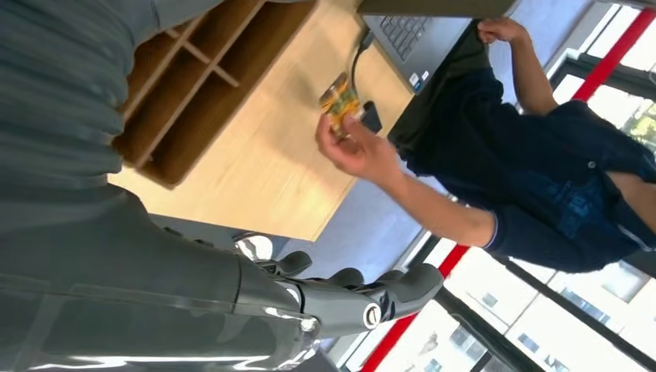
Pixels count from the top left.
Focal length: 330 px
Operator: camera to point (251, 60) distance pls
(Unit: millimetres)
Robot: I'd estimate 264 mm.
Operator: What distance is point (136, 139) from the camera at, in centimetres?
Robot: Maybe 25.6 cm.
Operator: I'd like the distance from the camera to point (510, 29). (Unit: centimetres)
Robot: Somewhere near 80.7 cm.
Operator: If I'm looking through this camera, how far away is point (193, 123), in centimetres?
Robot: It's roughly 27.2 cm from the lens.
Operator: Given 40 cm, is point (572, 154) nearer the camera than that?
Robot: Nope
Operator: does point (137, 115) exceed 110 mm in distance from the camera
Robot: Yep
